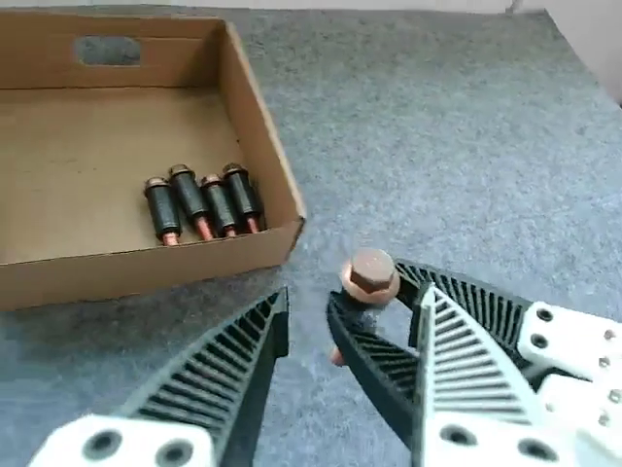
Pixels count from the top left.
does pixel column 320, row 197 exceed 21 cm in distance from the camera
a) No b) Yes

b

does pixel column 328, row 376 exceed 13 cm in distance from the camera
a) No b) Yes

b

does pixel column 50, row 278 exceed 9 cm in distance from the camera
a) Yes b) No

a

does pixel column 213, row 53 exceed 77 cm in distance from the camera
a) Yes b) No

b

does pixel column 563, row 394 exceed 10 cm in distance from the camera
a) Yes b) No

a

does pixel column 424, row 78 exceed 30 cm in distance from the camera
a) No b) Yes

b

